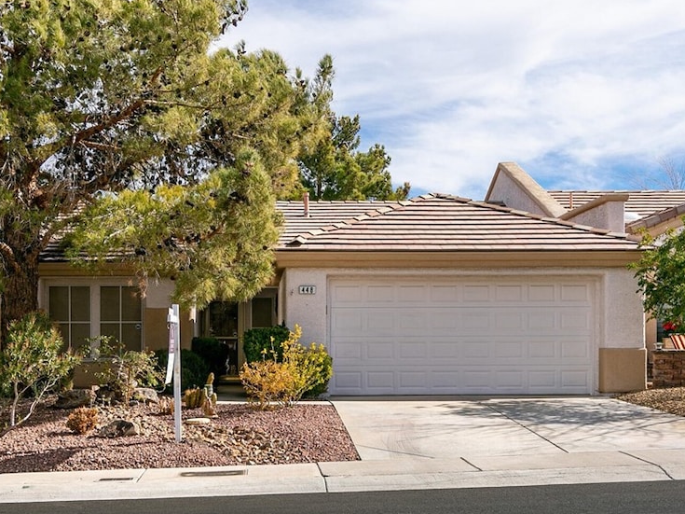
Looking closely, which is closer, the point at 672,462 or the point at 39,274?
the point at 672,462

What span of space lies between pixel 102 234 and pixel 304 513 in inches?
207

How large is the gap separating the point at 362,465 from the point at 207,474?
1.84 metres

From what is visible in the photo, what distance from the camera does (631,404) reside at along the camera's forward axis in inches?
578

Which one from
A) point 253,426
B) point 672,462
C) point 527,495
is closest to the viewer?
point 527,495

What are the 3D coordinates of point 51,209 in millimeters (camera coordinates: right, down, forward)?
(-4339, -710, 12396)

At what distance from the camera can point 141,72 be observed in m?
12.1

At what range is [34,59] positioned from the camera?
11623 millimetres

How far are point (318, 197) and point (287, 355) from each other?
814 inches

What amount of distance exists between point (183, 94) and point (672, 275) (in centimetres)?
858

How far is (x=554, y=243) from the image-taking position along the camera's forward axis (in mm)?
16011

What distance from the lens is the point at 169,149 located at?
43.3 feet

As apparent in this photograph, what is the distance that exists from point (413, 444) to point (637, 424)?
12.0 ft

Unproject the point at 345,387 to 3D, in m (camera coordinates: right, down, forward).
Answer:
(0.05, 2.45, 15.75)

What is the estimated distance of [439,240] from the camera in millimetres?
16065

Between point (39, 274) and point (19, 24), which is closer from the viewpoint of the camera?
point (19, 24)

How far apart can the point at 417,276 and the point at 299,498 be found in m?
7.94

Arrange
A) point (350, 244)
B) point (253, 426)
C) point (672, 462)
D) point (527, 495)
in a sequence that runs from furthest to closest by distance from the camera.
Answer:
point (350, 244), point (253, 426), point (672, 462), point (527, 495)

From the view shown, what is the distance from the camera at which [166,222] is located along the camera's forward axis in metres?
11.7

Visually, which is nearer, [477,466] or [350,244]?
[477,466]

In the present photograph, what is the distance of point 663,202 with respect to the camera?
2376 cm

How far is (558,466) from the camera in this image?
9918mm

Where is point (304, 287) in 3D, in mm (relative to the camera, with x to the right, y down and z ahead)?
(-712, 571, 15578)
